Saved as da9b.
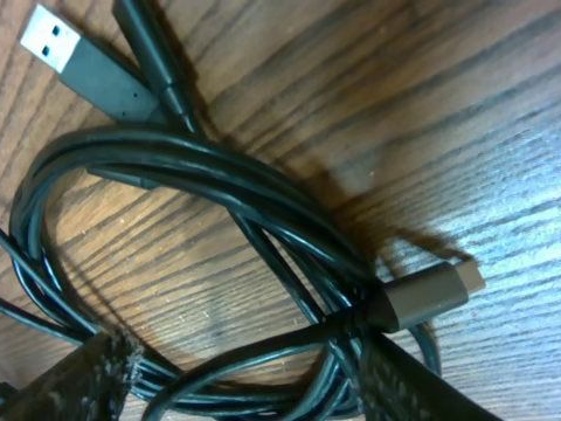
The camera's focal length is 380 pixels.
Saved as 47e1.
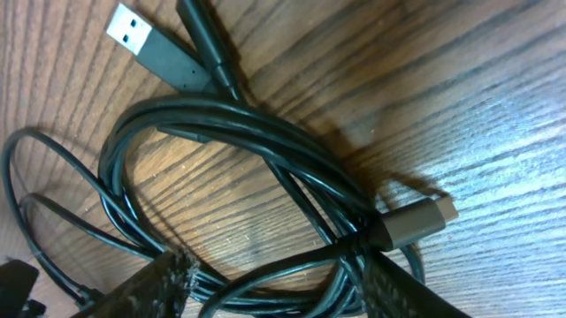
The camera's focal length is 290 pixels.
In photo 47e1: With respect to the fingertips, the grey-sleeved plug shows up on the right side of the frame.
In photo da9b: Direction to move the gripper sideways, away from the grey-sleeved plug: left.
